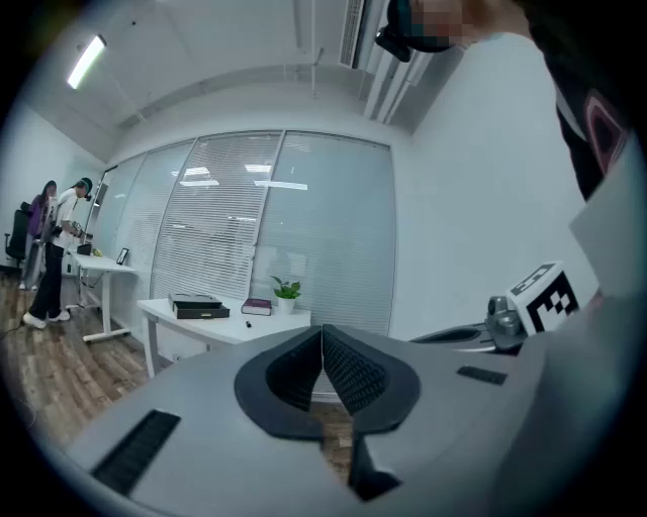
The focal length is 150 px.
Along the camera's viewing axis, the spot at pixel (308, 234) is 115 cm out.
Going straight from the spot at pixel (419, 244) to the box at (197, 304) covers 158 cm.
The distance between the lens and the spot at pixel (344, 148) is 129 cm.
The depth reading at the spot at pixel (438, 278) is 96 cm.
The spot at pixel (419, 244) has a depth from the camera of 118 cm.
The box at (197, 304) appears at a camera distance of 59 cm.
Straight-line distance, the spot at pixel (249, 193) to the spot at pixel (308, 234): 64 cm.
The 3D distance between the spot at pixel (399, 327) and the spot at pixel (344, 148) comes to 168 cm.
